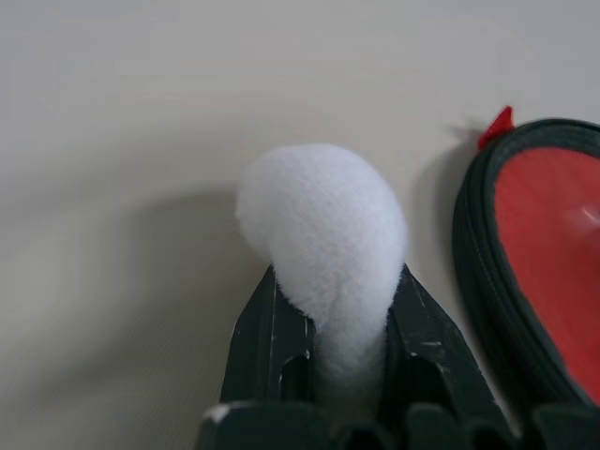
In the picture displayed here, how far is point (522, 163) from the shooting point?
14.7 centimetres

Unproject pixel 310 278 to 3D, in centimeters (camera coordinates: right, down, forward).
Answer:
(0.2, 0.9, 6.4)

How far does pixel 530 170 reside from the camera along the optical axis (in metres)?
0.147

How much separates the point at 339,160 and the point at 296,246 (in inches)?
0.78

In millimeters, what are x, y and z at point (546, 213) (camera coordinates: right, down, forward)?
(93, -6, 138)

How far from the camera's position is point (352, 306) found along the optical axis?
0.062 meters

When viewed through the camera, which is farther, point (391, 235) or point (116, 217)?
point (116, 217)

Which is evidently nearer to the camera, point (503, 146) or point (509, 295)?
point (509, 295)

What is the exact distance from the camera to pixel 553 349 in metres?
0.098

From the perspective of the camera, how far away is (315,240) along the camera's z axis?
6.4cm

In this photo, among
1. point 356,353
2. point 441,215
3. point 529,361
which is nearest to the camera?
point 356,353

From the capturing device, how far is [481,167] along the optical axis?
0.131 m

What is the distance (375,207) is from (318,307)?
0.068 ft

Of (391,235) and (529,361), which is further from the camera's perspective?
(529,361)

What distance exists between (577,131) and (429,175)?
0.076 meters

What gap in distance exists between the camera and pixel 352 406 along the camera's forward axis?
0.067 metres

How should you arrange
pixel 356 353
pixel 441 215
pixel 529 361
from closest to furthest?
pixel 356 353 → pixel 529 361 → pixel 441 215

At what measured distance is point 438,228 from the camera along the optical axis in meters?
0.128

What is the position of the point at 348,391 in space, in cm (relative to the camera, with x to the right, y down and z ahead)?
(0.9, 2.9, 6.6)

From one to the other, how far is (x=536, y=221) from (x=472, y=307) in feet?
0.162

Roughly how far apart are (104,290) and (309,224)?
60 millimetres

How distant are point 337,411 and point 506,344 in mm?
62

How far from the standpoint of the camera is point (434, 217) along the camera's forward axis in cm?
13.0
